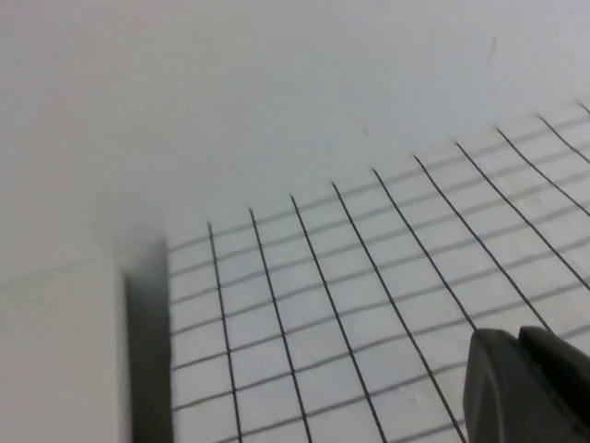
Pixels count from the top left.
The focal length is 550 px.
1. What's the spatial distance between the point at 301,183 and the point at 525,245 in cm?
24.1 cm
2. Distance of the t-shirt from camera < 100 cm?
The camera can't see the t-shirt from here.
3. Give a pixel on a pale box, and its distance along the optical axis in cm.
55,351, 52.8 cm
4. Report the depth value at the point at 405,245. I need it in cm.
53.0 cm
